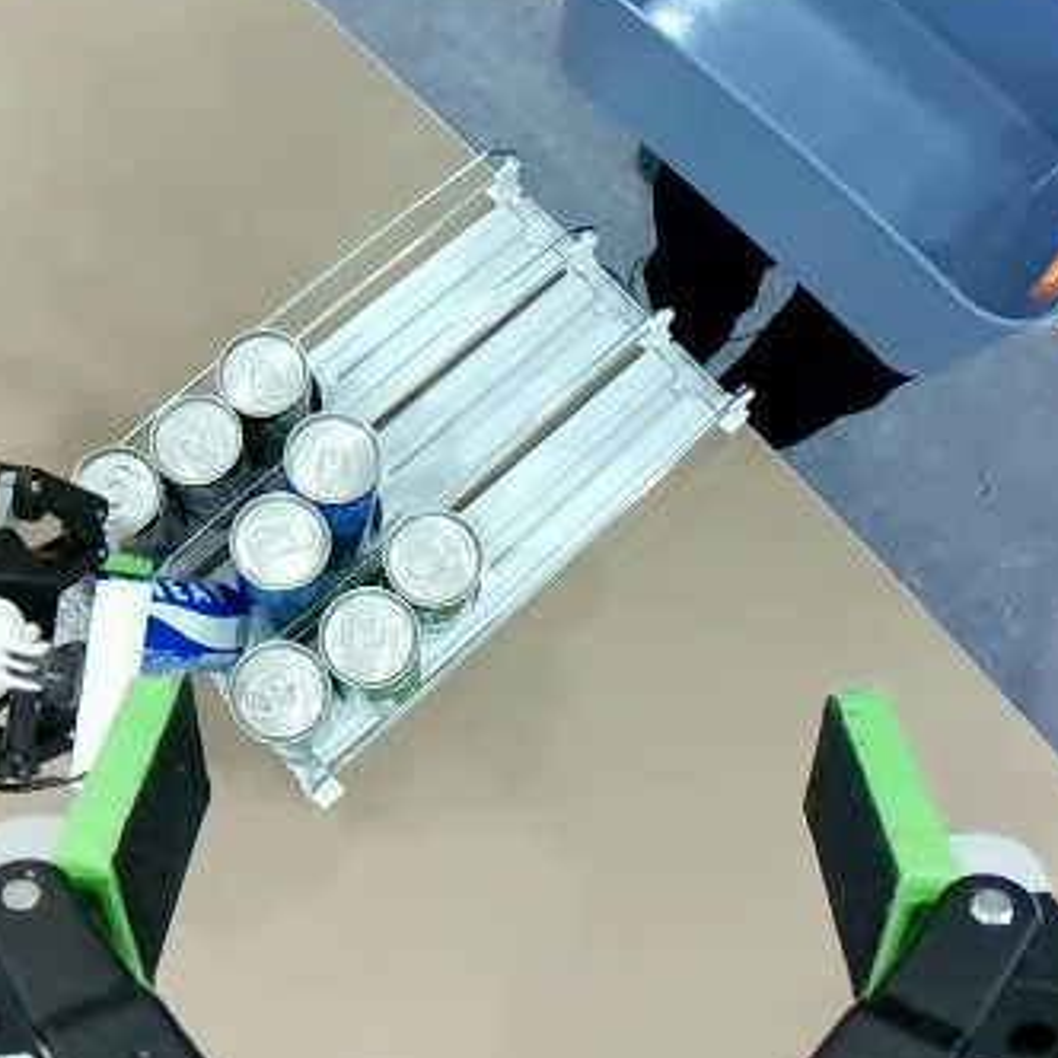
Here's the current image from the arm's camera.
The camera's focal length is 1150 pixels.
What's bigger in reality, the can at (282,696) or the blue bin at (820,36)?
blue bin

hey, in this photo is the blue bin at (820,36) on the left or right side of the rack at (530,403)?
right

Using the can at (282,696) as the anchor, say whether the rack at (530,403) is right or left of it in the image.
right

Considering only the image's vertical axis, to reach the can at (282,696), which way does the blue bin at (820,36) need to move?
down

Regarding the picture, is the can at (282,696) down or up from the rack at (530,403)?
down

